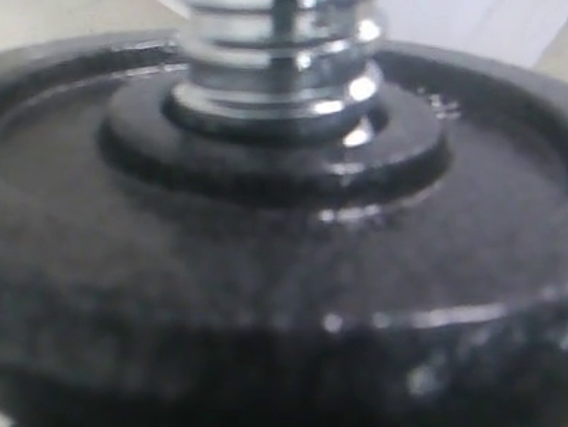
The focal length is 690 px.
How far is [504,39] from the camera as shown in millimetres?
211

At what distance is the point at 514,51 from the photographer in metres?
0.211

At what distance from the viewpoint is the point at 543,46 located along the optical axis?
0.690ft

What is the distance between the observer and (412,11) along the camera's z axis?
0.709ft
